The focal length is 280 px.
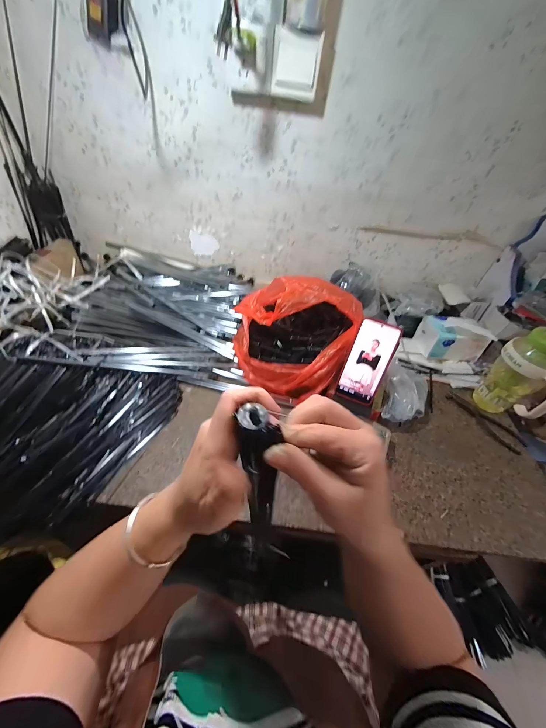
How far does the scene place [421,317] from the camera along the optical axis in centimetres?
75.1

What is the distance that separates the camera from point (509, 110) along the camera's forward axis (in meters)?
0.562

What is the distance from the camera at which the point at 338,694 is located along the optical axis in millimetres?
222

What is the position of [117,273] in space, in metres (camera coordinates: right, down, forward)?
(-0.424, -0.248, 0.757)

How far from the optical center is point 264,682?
0.228m

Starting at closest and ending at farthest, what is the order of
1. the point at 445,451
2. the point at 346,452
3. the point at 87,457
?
the point at 346,452
the point at 87,457
the point at 445,451

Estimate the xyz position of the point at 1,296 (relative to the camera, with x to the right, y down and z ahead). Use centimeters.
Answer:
(-54.6, -13.5, 55.7)

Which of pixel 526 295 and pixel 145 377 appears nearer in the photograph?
pixel 145 377

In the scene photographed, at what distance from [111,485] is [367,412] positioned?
49.3 centimetres

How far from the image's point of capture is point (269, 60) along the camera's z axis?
49.9 cm

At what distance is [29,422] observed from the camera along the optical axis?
1.631ft

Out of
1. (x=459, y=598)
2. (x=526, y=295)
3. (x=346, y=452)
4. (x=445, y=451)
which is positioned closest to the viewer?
(x=346, y=452)

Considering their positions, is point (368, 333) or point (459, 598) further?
point (459, 598)

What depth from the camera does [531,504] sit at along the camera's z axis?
52.4cm

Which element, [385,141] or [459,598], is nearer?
[385,141]

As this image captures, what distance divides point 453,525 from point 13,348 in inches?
34.06

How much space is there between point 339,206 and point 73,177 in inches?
26.88

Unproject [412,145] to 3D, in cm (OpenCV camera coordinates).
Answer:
(30.5, -48.0, 60.7)

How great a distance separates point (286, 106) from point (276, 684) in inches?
34.33

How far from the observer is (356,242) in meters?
0.771

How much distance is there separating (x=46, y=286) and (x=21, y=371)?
0.248 meters

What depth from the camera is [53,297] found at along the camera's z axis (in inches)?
25.79

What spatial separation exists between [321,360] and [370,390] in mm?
113
